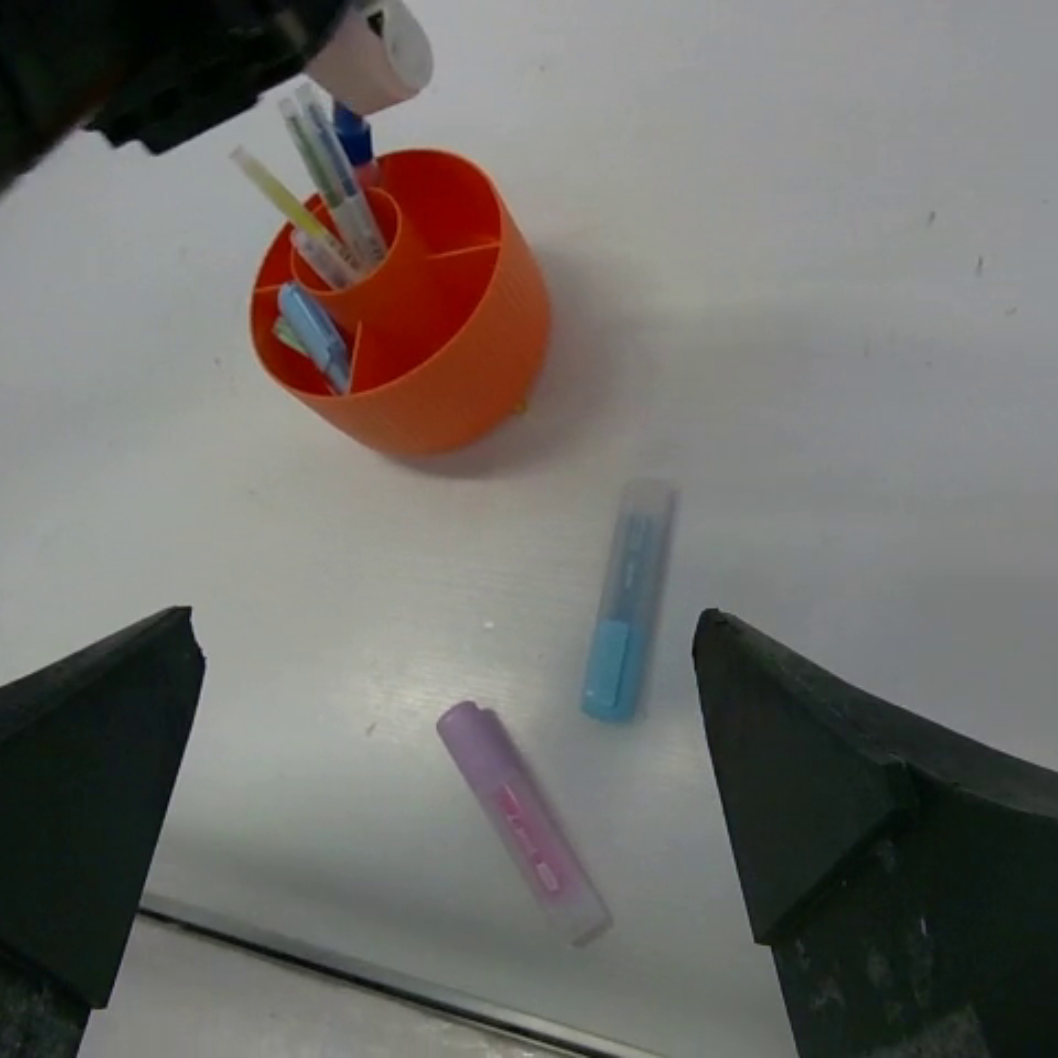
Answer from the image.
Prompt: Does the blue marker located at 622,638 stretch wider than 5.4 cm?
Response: No.

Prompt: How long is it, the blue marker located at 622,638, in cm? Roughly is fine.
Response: 12 cm.

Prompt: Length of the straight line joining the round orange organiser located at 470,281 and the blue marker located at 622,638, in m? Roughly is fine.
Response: 0.19 m.

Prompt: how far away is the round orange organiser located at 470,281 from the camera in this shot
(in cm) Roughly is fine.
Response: 43 cm.

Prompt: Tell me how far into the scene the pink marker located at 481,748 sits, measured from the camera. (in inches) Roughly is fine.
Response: 16 in.

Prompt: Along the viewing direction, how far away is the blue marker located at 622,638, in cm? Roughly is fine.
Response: 40 cm.

